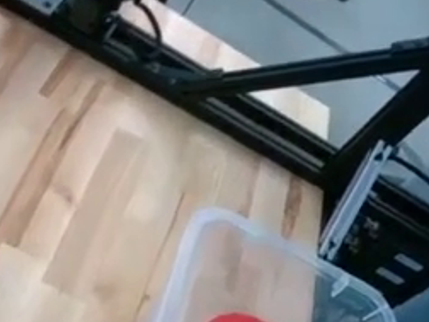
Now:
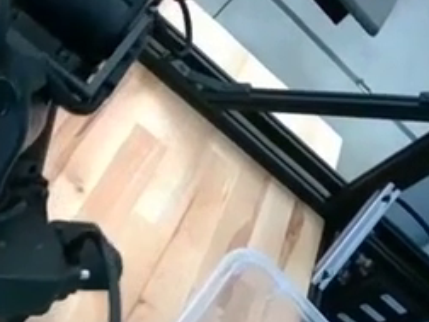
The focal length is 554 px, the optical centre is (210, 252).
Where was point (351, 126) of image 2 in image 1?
[337, 94]
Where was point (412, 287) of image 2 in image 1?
[425, 242]
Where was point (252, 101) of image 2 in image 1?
[226, 85]
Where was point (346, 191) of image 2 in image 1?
[338, 157]
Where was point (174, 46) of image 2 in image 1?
[143, 48]
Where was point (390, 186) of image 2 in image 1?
[381, 143]
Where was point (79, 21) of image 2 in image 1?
moved
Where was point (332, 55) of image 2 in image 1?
[317, 32]
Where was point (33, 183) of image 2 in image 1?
moved
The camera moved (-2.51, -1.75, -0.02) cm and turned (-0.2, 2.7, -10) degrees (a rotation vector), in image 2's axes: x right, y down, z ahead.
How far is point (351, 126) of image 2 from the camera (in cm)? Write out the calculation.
Same point in image 1: (337, 94)
Lens distortion: small
Without the rotation = (337, 94) rotated by (0.2, -2.7, 10) degrees = (335, 116)
Disparity in x = 335 - 351 = -16 px
Pixels from centre = 335 - 210 = 125 px
Depth = (focal length * move right - pixels from centre * move ahead) / disparity = (554 * (-2.51) - 125 * (-0.02)) / (-16) = (-1390.54 - (-2.5)) / (-16) = -1388.04 / (-16) = 86.8 cm
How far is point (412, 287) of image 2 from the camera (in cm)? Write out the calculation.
Same point in image 1: (425, 242)
Lens distortion: small
Without the rotation = (425, 242) rotated by (0.2, -2.7, 10) degrees = (394, 275)
Disparity in x = 394 - 412 = -18 px
Pixels from centre = 394 - 210 = 184 px
Depth = (focal length * move right - pixels from centre * move ahead) / disparity = (554 * (-2.51) - 184 * (-0.02)) / (-18) = (-1390.54 - (-3.68)) / (-18) = -1386.86 / (-18) = 77.0 cm
